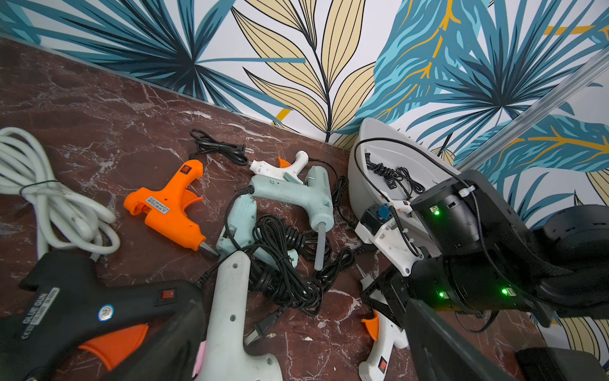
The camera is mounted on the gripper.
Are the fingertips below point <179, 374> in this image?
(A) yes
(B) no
(B) no
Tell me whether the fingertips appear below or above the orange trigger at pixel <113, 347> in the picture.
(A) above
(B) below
(A) above
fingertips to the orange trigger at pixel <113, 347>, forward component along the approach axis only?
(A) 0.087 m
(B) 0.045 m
(B) 0.045 m
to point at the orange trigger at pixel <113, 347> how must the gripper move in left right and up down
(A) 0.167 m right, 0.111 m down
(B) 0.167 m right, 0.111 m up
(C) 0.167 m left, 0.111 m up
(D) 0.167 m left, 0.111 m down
(D) 0.167 m left, 0.111 m down
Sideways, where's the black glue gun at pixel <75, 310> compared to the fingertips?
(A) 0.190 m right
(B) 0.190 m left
(B) 0.190 m left
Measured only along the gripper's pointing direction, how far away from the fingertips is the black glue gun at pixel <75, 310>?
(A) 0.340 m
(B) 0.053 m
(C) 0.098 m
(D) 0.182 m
(B) 0.053 m
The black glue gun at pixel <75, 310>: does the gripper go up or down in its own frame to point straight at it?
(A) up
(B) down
(B) down
